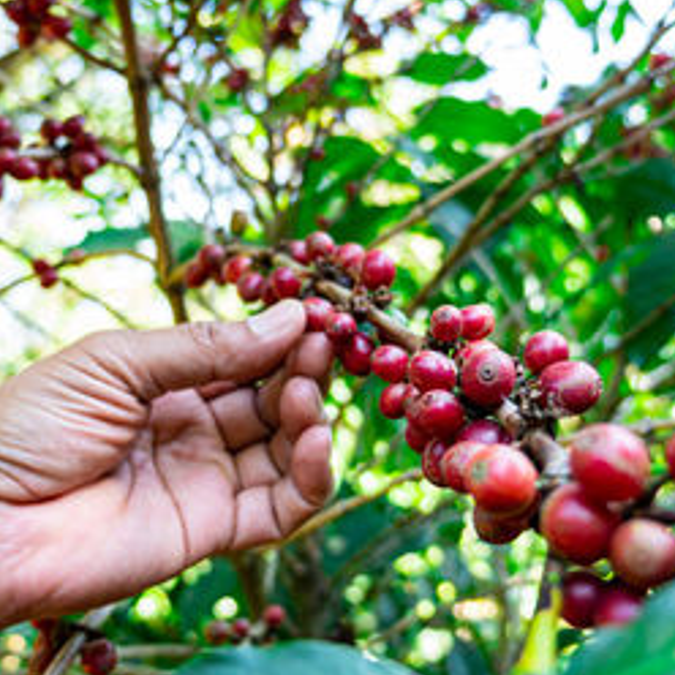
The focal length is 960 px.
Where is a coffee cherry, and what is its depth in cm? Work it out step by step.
Pixel: (578, 523)
Edge pixels: (551, 494), (602, 556)
Apparent size = √((602 - 551)² + (556 - 494)²) = 80 px
Actual size ≈ 1.7 cm
Depth = focal length × actual size / apparent size = 960 × 1.7 / 80 = 20.4 cm
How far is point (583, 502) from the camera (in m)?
0.204
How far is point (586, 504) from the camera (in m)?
0.204
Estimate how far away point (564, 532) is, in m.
0.203
